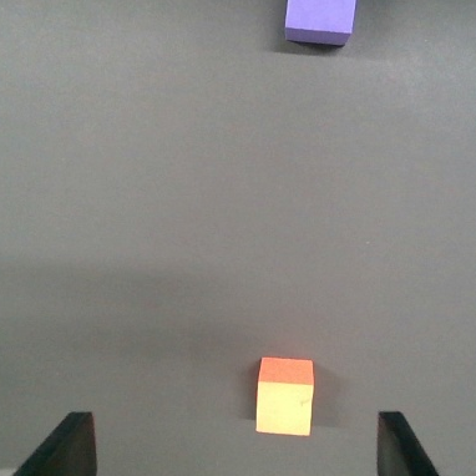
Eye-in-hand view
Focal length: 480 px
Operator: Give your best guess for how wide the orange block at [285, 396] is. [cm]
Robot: 6 centimetres
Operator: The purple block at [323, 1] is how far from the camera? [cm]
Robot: 43 centimetres
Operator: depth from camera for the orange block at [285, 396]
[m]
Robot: 0.52 metres
